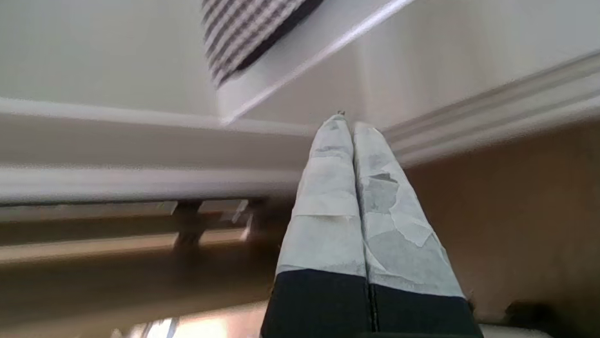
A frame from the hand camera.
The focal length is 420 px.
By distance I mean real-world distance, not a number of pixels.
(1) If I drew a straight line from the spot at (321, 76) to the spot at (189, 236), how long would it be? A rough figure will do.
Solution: approx. 0.9m
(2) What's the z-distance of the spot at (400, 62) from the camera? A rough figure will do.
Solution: approx. 1.0m
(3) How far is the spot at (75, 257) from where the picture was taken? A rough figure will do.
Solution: approx. 1.3m
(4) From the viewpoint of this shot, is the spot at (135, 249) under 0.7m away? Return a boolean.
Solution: false
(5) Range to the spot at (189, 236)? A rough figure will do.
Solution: approx. 1.7m
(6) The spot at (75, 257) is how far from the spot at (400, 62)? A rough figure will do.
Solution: approx. 1.1m
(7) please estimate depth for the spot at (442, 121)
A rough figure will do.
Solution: approx. 1.0m
